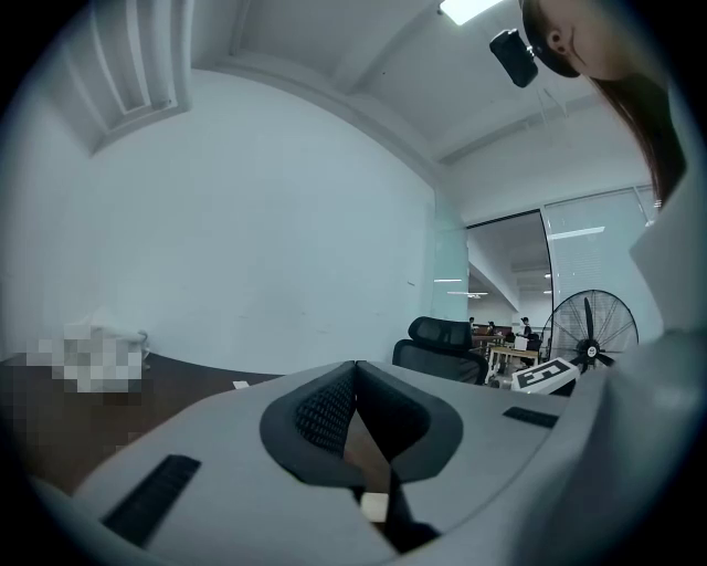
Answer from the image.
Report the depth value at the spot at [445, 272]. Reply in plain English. I'd estimate 1.65 m.
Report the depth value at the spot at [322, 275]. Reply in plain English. I'd estimate 0.94 m.
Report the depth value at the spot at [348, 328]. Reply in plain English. I'd estimate 1.01 m.
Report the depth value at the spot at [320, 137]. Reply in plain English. I'd estimate 0.99 m.
